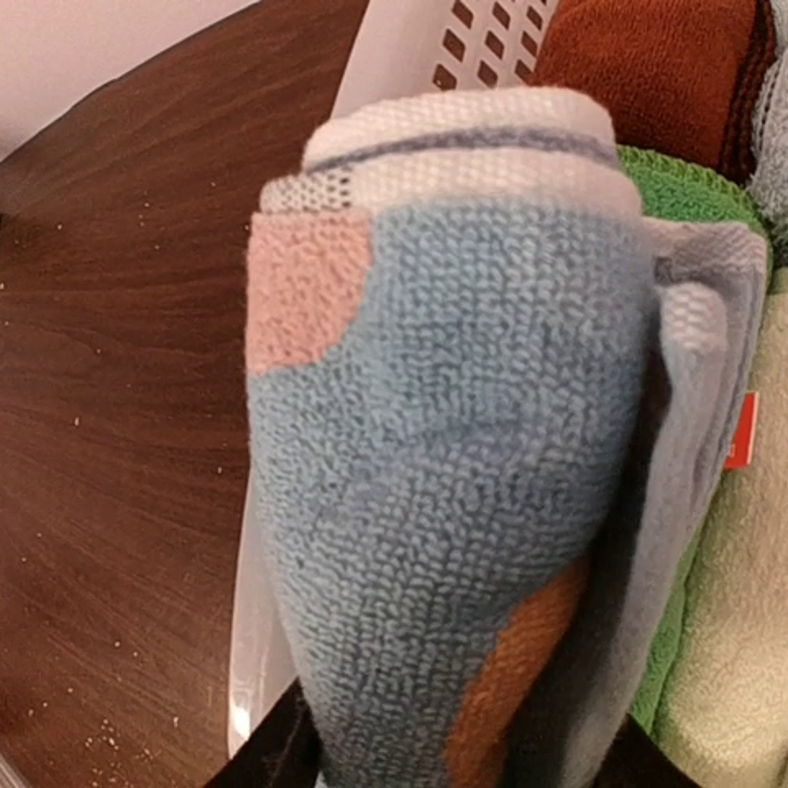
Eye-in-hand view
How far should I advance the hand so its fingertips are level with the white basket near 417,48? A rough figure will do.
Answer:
The white basket near 417,48 is 6 cm ahead.
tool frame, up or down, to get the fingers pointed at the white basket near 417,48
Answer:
Go up.
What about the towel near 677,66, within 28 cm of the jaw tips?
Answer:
Yes
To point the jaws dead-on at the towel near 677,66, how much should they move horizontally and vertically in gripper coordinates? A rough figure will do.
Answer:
Go 5 cm right and 11 cm up.
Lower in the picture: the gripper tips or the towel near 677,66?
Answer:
In the picture, the gripper tips appear lower than the towel near 677,66.
